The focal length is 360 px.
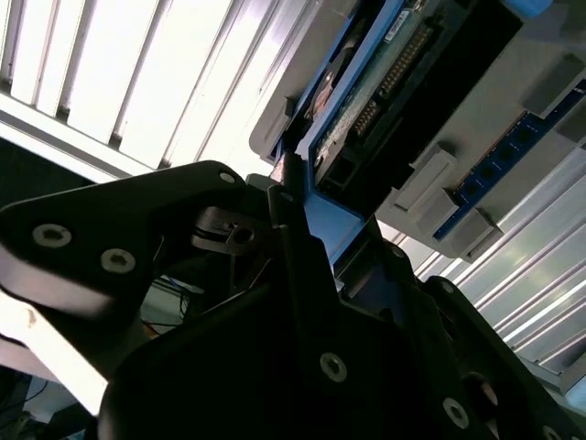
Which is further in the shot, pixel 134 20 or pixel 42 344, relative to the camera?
pixel 134 20

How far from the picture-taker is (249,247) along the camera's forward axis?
11.4 centimetres

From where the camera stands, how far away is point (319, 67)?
234mm

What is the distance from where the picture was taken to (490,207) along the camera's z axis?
0.289 m

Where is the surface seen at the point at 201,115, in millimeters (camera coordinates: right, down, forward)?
(-65, -74, 263)

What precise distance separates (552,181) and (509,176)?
38 millimetres

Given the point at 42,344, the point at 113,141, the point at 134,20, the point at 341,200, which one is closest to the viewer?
the point at 42,344

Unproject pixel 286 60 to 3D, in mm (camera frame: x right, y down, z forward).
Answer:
(-4, -105, 242)

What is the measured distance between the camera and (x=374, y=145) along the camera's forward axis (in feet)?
0.366

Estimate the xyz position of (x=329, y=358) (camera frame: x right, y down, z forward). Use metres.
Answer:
(0.007, 0.026, 0.067)

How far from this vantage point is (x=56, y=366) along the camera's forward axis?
0.221ft

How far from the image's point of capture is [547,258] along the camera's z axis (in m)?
0.320

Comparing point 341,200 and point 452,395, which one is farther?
point 341,200

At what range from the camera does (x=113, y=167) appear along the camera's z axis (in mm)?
288

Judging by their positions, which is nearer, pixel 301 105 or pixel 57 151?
pixel 301 105

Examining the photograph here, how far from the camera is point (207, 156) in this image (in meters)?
0.280

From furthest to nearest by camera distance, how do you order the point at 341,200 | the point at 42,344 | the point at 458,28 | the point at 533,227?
the point at 533,227 → the point at 341,200 → the point at 458,28 → the point at 42,344

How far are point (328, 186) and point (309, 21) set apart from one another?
0.158m

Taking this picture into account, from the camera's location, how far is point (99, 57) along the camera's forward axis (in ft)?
0.800

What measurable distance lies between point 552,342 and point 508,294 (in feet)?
0.317

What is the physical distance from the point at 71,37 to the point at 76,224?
0.746ft

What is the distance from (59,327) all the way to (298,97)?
0.700 ft

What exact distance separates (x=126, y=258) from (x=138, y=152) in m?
0.234
